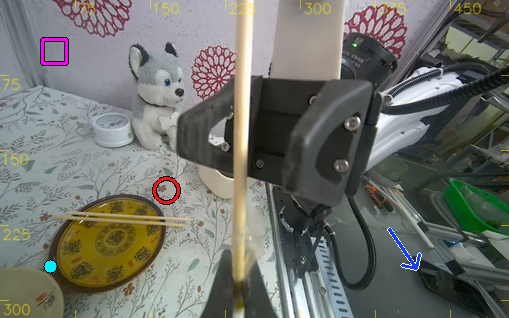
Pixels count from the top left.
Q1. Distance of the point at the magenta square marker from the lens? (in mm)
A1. Approximately 474 mm

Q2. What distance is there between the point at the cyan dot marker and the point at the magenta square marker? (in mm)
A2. Approximately 581 mm

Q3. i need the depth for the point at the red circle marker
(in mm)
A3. Approximately 387 mm

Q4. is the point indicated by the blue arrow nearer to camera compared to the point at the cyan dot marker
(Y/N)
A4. N

